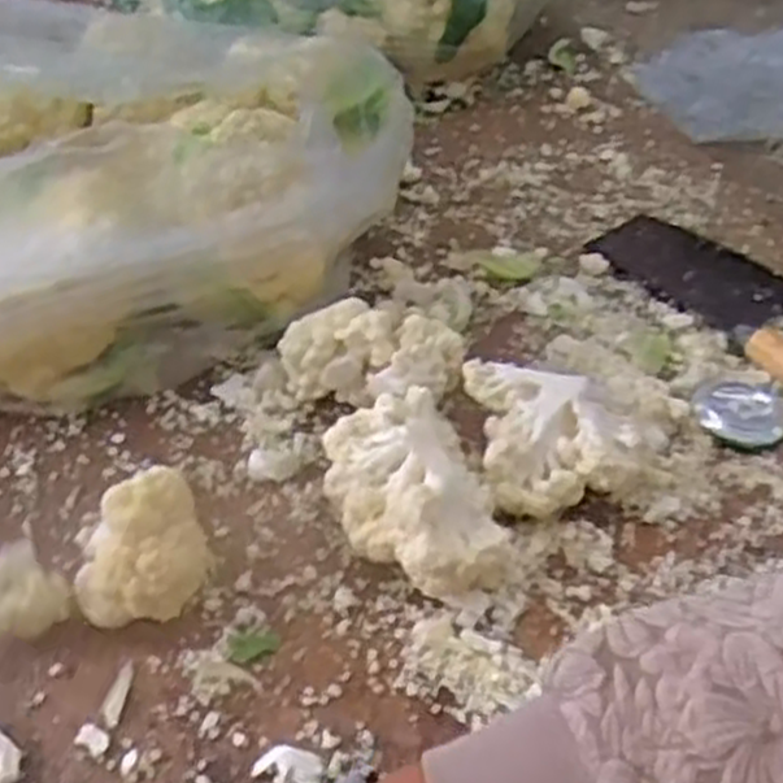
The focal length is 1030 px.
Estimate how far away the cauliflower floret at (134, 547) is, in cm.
60.3
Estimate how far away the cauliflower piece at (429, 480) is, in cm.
63.7
